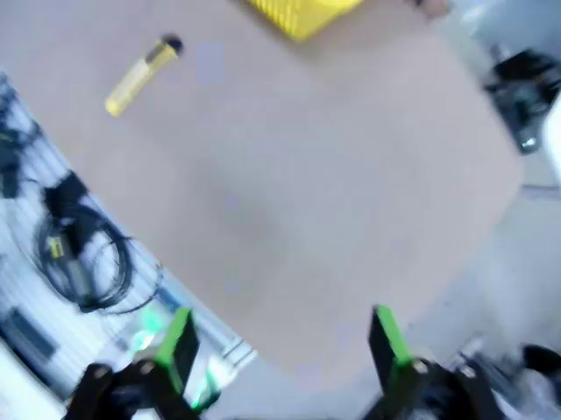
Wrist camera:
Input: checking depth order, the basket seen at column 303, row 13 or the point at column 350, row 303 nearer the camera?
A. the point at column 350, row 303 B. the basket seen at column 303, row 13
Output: B. the basket seen at column 303, row 13
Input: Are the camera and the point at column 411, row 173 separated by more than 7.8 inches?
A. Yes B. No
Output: A. Yes
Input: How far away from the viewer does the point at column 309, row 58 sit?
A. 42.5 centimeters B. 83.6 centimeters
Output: A. 42.5 centimeters
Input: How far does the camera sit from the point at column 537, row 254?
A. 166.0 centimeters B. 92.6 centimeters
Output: A. 166.0 centimeters
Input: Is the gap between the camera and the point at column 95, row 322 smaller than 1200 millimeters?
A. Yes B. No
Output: A. Yes
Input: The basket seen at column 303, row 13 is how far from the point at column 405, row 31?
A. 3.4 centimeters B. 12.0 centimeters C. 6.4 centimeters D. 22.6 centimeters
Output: D. 22.6 centimeters
